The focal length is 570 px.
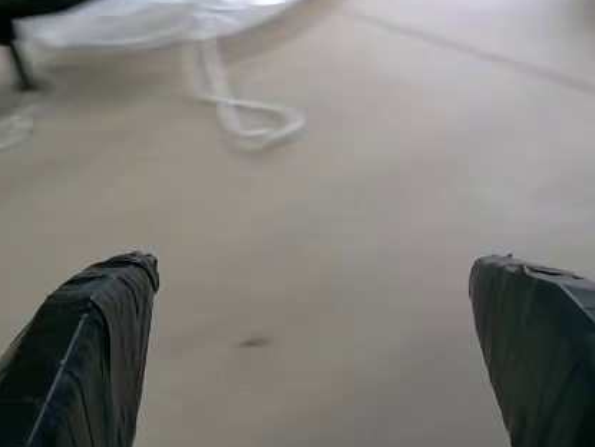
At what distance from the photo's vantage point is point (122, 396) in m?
0.08

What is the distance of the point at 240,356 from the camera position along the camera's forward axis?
0.16m

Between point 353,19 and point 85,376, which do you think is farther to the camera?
point 353,19

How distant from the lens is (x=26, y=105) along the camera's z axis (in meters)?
0.33

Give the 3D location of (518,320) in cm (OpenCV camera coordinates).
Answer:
(3.3, 1.4, 8.6)

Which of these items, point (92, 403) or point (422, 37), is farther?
point (422, 37)

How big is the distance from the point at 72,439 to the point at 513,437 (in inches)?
2.51

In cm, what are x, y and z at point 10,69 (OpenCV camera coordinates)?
(-19.8, -10.7, 37.4)

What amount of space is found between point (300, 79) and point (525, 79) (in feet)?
0.39

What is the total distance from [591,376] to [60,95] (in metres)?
0.34

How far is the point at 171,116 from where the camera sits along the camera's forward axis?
0.994 feet

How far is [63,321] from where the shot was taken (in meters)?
0.07

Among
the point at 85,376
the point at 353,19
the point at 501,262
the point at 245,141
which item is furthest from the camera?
the point at 353,19

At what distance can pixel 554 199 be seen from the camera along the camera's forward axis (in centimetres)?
21.5

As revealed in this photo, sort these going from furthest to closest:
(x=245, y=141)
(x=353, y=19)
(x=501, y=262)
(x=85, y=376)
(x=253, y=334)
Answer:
(x=353, y=19)
(x=245, y=141)
(x=253, y=334)
(x=501, y=262)
(x=85, y=376)

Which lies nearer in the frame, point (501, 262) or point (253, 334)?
point (501, 262)

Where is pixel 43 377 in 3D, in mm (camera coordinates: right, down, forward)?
(-28, 17, 60)

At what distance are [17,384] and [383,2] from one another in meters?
0.41

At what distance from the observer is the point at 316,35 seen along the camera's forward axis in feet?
1.22

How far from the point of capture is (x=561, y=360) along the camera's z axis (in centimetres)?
7.4

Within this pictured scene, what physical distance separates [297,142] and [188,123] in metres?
0.07

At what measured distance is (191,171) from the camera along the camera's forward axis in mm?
257
